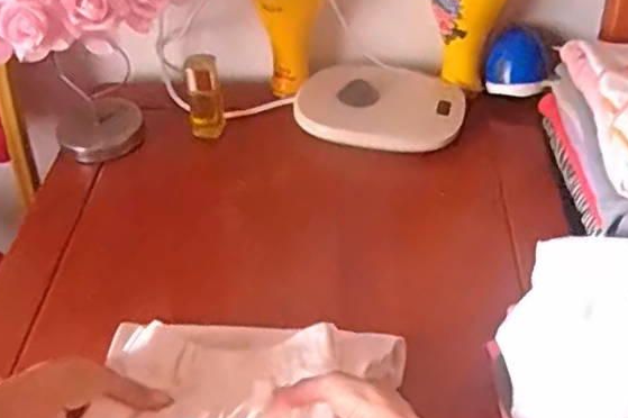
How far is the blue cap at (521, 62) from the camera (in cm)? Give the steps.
Opposite edges: (517, 25), (517, 98)
Physical size ≈ 9.9 cm
Size in the image = 98 − 25 = 73 px
Focal length ≈ 720 px
Depth = focal length × physical size ÷ size in the image = 720 × 9.9 ÷ 73 = 97.6 cm
